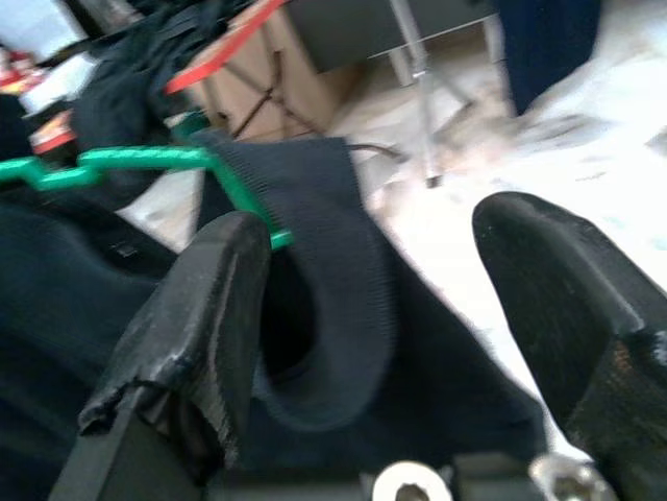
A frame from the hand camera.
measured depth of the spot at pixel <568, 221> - 0.073 meters.
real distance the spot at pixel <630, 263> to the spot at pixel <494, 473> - 0.038 meters.
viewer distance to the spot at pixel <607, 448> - 0.062 meters.
